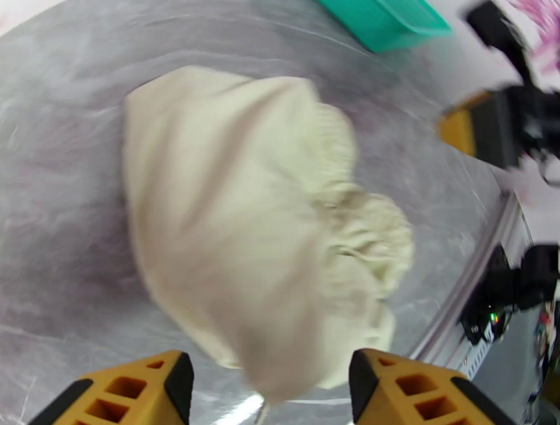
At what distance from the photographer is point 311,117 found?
21.3 centimetres

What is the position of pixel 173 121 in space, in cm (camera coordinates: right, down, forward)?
(-6.5, -6.5, 18.0)

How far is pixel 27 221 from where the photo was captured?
198mm

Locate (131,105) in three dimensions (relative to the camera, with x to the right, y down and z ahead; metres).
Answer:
(-0.136, -0.110, 0.245)

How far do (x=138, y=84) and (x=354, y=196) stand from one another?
25.1cm

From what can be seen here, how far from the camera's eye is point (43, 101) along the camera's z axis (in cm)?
22.6

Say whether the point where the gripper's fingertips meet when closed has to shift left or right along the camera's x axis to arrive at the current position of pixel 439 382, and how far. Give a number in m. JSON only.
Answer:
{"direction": "right", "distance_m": 0.043}

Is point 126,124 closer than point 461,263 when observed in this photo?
Yes

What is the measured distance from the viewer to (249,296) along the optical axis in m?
0.136

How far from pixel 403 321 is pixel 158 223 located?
0.283m

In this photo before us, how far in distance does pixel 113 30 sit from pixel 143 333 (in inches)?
14.29

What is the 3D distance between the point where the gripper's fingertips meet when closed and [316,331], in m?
0.041

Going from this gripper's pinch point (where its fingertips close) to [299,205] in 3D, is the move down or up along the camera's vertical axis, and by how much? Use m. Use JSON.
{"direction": "up", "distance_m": 0.056}

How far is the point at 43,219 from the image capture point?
0.671ft

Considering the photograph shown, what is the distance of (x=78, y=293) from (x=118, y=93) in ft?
0.679

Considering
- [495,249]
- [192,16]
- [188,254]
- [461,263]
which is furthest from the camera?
[495,249]

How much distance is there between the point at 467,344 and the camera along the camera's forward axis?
32.8cm

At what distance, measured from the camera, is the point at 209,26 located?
0.326m

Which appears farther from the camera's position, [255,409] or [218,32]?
[218,32]

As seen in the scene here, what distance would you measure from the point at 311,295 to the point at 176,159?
0.353ft

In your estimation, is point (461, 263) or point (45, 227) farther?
point (461, 263)

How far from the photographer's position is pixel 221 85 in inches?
8.13

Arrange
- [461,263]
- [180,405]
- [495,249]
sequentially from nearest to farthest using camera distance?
[180,405] → [461,263] → [495,249]

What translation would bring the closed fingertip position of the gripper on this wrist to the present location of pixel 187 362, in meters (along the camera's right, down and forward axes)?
(-0.031, 0.000, -0.002)

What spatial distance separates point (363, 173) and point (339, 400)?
0.258 meters

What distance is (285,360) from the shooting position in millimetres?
126

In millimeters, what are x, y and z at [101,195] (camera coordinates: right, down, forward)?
(-153, -21, 231)
